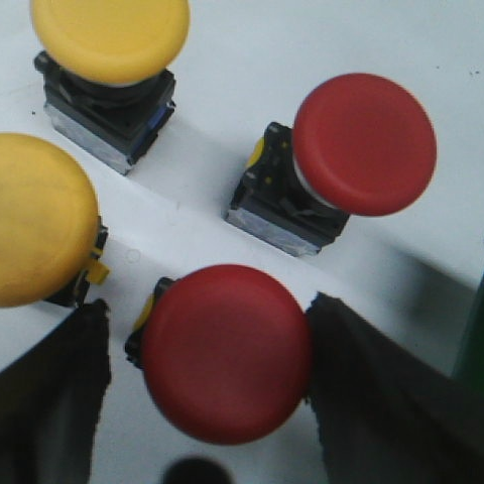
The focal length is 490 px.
**Question:** Report the depth value at the yellow button at <4, 211>. I need it in m. Digits only.
**Answer:** 0.11

**Question:** To grasp the red button at <362, 133>, what opening width is needed in m? Digits only.
**Answer:** 0.04

**Question:** how far apart the red button at <362, 133> and the yellow button at <4, 211>
I need it in m. Digits only.
**Answer:** 0.09

